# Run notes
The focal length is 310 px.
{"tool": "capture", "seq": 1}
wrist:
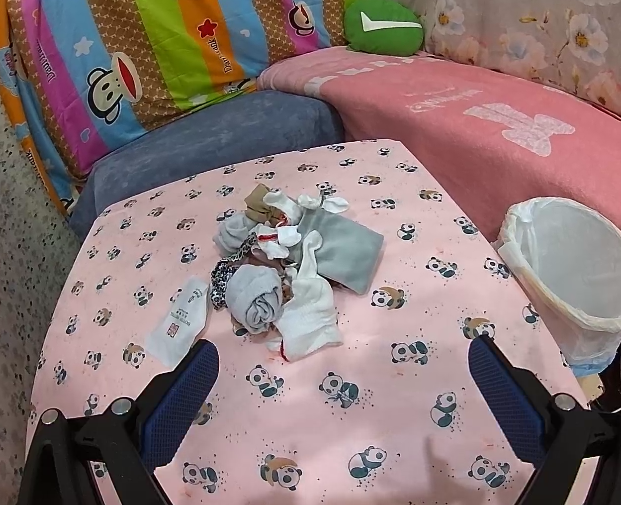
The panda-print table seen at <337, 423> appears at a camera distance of two hundred twenty-six millimetres.
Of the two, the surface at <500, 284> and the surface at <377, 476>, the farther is the surface at <500, 284>.
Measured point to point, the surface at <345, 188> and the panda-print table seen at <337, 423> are three hundred thirty-six millimetres apart.
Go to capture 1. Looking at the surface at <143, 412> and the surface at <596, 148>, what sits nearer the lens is the surface at <143, 412>.
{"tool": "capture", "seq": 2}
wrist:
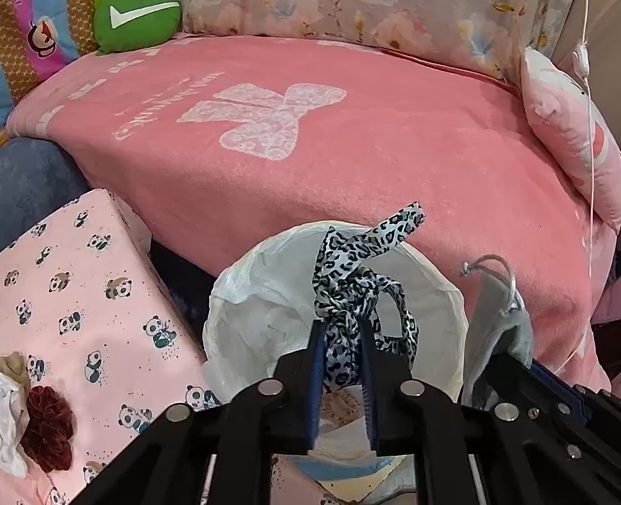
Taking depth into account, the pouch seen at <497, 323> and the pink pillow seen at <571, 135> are five hundred fifteen millimetres apart.
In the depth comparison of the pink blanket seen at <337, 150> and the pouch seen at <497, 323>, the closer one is the pouch.
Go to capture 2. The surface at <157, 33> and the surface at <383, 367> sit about one thousand two hundred thirteen millimetres from each other.
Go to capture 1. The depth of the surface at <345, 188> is four hundred fifty-eight millimetres.
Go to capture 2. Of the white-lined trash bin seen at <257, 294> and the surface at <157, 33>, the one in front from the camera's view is the white-lined trash bin seen at <257, 294>.
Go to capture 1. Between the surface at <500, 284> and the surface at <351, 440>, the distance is two hundred twenty-seven millimetres.
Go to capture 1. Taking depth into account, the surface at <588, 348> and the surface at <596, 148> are four hundred seventy-four millimetres apart.
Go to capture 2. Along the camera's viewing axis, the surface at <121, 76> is five hundred seventy-five millimetres out.
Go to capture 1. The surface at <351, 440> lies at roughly two hundred fourteen millimetres from the camera.
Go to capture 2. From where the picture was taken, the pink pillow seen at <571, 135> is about three hundred seventy millimetres away.
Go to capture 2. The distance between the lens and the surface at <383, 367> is eighty-seven millimetres.
